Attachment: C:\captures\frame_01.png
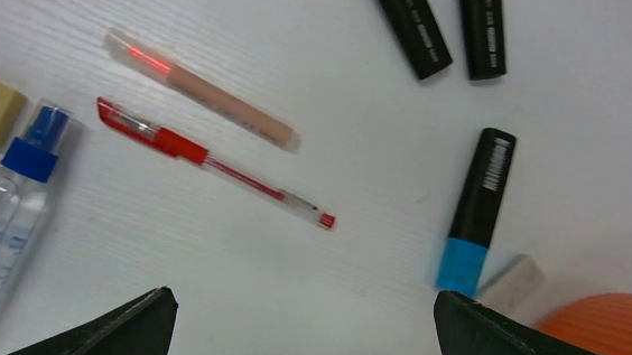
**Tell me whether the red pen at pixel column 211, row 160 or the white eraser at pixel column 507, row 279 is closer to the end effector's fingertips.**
The red pen.

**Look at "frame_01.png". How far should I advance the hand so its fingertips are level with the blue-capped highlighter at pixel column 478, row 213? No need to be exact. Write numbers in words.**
Four inches.

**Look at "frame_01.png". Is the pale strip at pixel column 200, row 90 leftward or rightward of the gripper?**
Left.

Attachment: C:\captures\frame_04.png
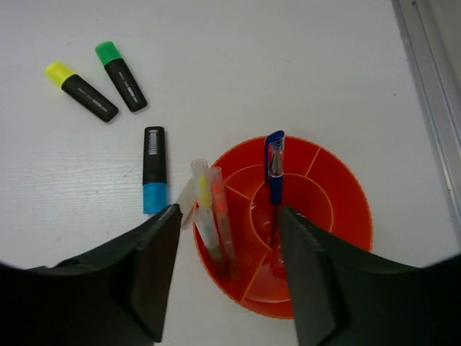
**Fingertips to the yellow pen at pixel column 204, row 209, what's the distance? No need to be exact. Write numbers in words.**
Three inches.

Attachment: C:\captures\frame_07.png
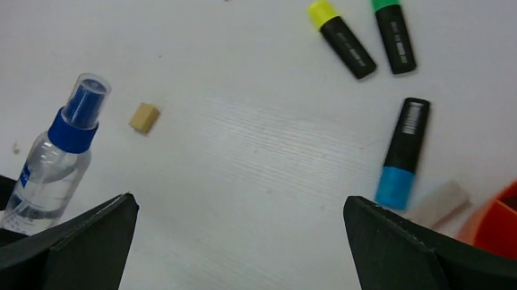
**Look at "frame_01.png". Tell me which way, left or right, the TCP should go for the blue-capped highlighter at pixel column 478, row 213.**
Right.

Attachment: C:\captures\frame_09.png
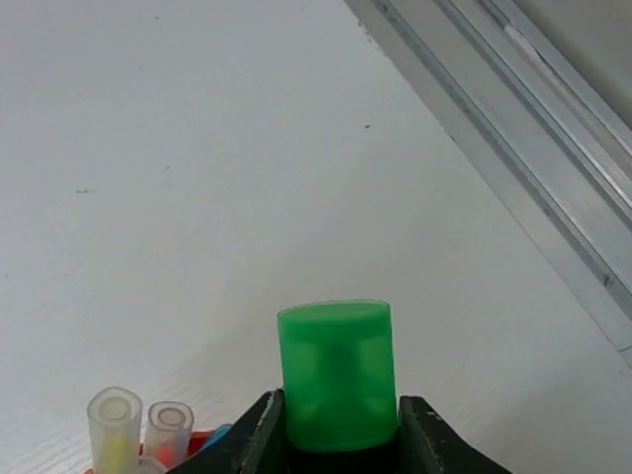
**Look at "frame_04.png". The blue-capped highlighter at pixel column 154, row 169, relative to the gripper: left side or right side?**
Left.

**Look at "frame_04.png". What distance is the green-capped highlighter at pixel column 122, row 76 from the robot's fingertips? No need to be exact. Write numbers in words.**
Eleven inches.

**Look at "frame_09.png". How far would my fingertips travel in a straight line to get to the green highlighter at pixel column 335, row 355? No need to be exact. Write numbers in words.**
One inch.

